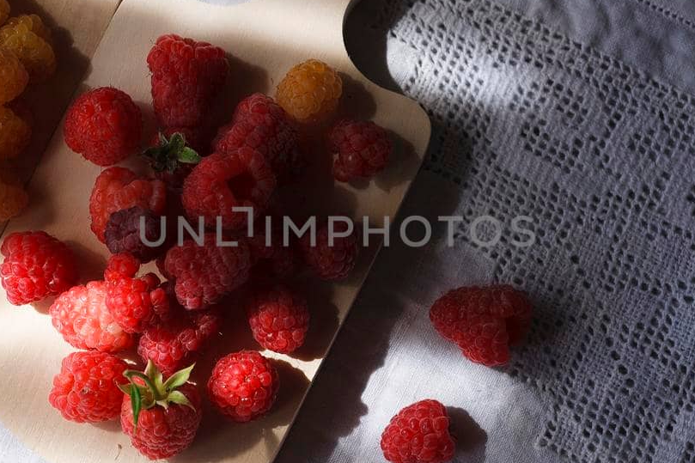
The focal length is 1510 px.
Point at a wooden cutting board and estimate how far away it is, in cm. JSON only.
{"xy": [65, 188], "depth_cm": 43.0}
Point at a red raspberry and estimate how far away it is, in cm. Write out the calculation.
Pixel: (186, 85)
Edges: (180, 37), (193, 147)
Apparent size = sqrt((193 - 180)^2 + (147 - 37)^2) = 111 px
True size: about 3.0 cm
Depth = focal length * true size / apparent size = 1510 * 3.0 / 111 = 40.8 cm
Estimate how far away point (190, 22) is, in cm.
43.8
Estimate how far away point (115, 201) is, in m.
0.411
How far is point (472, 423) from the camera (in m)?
0.434
